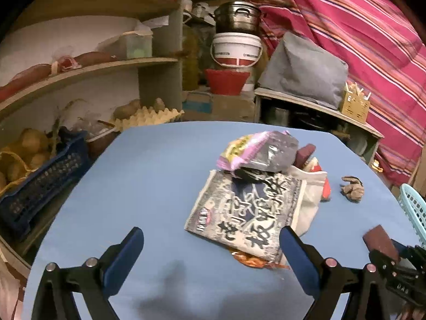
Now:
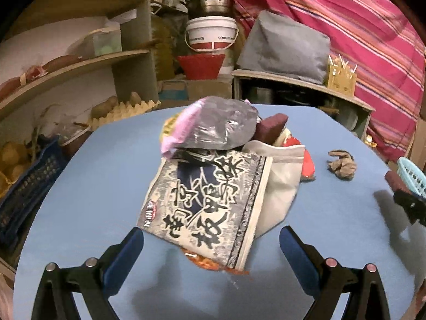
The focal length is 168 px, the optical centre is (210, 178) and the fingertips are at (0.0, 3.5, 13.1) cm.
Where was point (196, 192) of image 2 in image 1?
[249, 204]
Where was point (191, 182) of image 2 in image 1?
[244, 195]
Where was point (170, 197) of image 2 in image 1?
[224, 206]
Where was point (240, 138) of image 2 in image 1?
[285, 164]
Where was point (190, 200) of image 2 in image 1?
[244, 210]
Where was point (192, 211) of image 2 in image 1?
[246, 219]
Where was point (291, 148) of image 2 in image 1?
[317, 174]
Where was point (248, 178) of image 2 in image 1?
[290, 196]
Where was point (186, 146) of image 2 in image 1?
[247, 166]
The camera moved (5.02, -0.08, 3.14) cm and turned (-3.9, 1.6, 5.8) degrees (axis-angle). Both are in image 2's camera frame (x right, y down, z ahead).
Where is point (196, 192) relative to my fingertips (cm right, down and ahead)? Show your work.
Same point in image 1: (249, 204)
Lens distortion: small
With the camera's turn undone = (249, 204) rotated by (3.9, -1.6, -5.8) degrees = (246, 189)
Parallax in x = 246 - 196 = 50 px
Pixels from centre = 246 - 210 = 36 px
Depth = (focal length * move right - pixels from centre * move ahead) / parallax = (168 * 5.02 - 36 * 3.14) / 50 = (843.36 - 113.04) / 50 = 730.32 / 50 = 14.6 cm
Right of the camera = (x - centre x) * depth / focal length = (196 - 210) * 14.6 / 168 = -1.2 cm
Down from the camera = (y - centre y) * depth / focal length = (192 - 178) * 14.6 / 168 = 1.2 cm
From the fingertips = (right, down, depth) - fingertips = (-1.2, 1.2, 14.6) - (0.0, 3.5, 13.1) = (-1.2, -2.3, 1.5) cm
Would closing now pinch that exact spot? no
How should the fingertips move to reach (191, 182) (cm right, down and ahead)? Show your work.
Same point in image 1: (244, 195)
Lens distortion: small
With the camera's turn undone = (244, 195) rotated by (3.9, -1.6, -5.8) degrees = (240, 180)
Parallax in x = 240 - 191 = 49 px
Pixels from centre = 240 - 210 = 30 px
Depth = (focal length * move right - pixels from centre * move ahead) / parallax = (168 * 5.02 - 30 * 3.14) / 49 = (843.36 - 94.2) / 49 = 749.16 / 49 = 15.3 cm
Right of the camera = (x - centre x) * depth / focal length = (191 - 210) * 15.3 / 168 = -1.7 cm
Down from the camera = (y - centre y) * depth / focal length = (182 - 178) * 15.3 / 168 = 0.4 cm
From the fingertips = (right, down, depth) - fingertips = (-1.7, 0.4, 15.3) - (0.0, 3.5, 13.1) = (-1.7, -3.1, 2.2) cm
Would closing now pinch that exact spot? no
